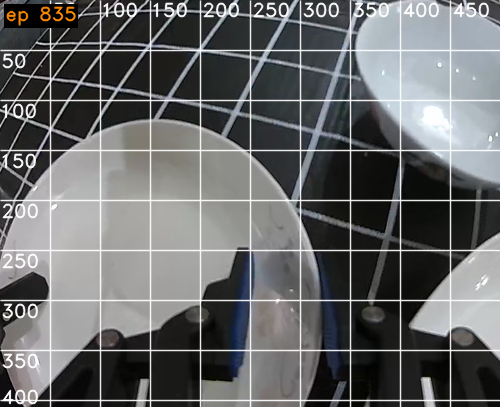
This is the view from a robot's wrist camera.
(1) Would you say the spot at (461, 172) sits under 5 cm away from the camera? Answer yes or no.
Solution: No.
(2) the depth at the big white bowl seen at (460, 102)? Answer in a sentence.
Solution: From the viewpoint of this photo, the big white bowl seen at (460, 102) is 13.3 cm away.
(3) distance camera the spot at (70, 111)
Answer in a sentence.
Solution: The spot at (70, 111) has a depth from the camera of 20.5 cm.
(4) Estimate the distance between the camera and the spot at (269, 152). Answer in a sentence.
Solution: Judging by eye, the spot at (269, 152) is 16.3 cm from the camera.
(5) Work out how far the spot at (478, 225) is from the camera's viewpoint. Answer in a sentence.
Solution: The spot at (478, 225) lies at roughly 12.9 cm from the camera.
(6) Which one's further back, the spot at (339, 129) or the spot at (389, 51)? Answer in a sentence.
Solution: Ranking the spot at (339, 129) and the spot at (389, 51) by depth, the farther comes out as the spot at (339, 129).
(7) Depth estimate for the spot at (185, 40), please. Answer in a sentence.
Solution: Measured from the camera, the spot at (185, 40) is 20.7 cm away.
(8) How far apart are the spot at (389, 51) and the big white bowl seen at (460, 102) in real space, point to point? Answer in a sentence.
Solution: A string stretched from the spot at (389, 51) to the big white bowl seen at (460, 102) would measure 5.4 cm.
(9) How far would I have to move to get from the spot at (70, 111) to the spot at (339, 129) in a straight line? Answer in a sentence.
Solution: A straight line from the spot at (70, 111) to the spot at (339, 129) would be 20.6 cm long.
